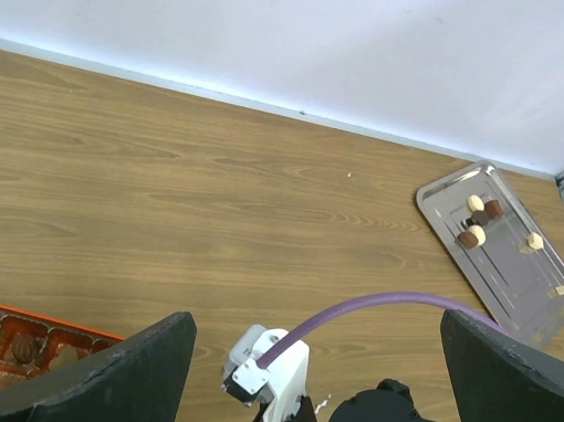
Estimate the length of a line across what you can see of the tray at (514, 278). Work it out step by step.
Real span: about 35.3 cm
Edge pixels: (448, 175), (557, 331)
Apparent span = sqrt((557 - 448)^2 + (331 - 175)^2) = 190 px
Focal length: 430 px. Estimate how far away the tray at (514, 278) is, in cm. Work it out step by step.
Distance = focal length * real span / apparent span = 430 * 35.3 / 190 = 79.9 cm
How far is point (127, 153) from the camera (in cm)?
58.9
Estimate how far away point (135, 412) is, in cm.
10.4
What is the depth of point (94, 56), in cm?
61.8
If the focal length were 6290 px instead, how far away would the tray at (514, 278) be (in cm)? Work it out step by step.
Distance = focal length * real span / apparent span = 6290 * 35.3 / 190 = 1168.6 cm
